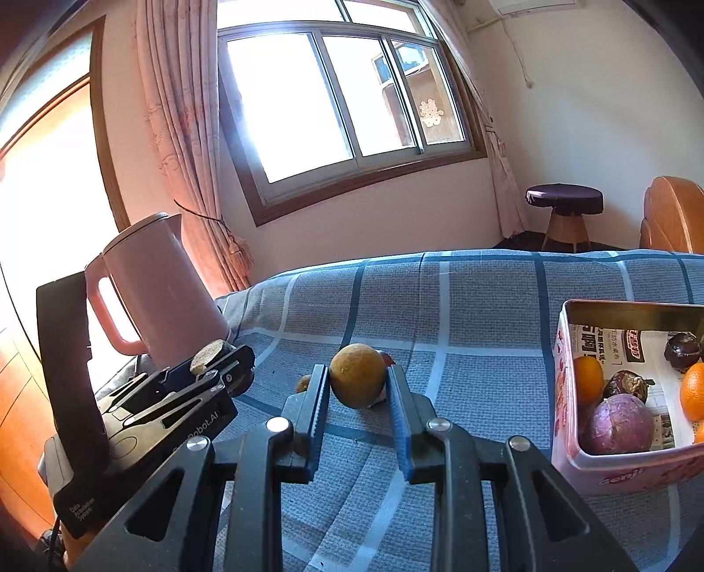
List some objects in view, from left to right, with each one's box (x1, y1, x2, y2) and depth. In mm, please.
- pink electric kettle: [85, 213, 230, 368]; 276 mm
- round purple stool: [526, 183, 603, 253]; 1233 mm

